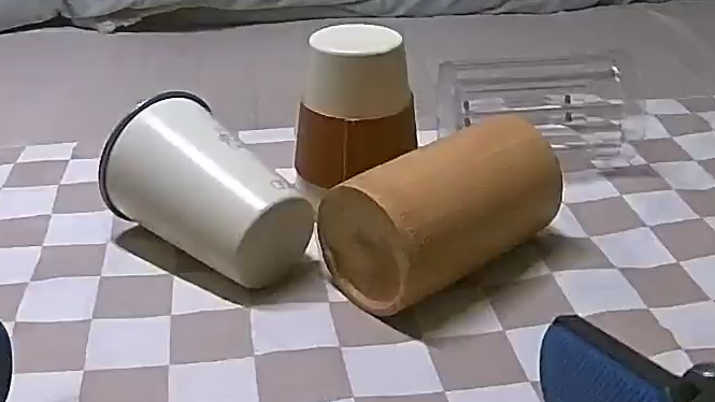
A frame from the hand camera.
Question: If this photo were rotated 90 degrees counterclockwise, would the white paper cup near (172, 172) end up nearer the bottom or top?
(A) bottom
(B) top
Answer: A

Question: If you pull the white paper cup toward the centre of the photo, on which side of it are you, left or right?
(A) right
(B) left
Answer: A

